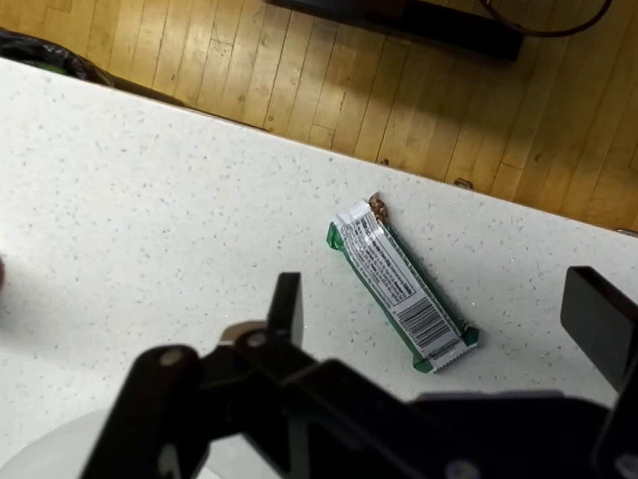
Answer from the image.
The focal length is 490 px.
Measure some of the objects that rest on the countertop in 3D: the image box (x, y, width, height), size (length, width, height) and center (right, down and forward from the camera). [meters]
green granola bar wrapper: [327, 195, 152, 178], [0.131, 0.048, 0.025], [0.058, 0.033, 0.345] m

